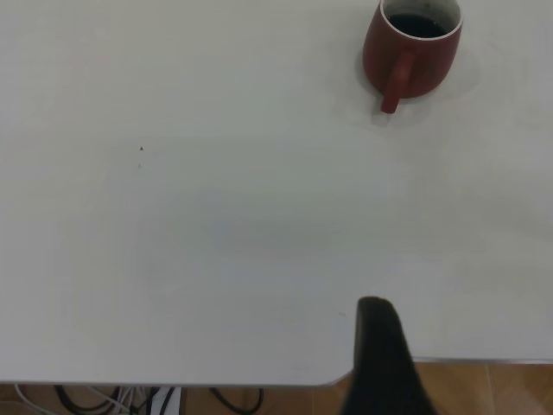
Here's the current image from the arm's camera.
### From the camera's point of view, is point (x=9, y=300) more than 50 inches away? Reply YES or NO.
NO

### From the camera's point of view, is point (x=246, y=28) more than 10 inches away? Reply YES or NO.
YES

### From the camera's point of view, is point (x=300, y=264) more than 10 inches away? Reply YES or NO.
YES

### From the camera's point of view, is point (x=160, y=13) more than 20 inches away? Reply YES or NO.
YES

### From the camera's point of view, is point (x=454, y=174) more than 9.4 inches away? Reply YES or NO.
YES

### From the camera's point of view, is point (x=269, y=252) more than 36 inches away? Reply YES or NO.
NO

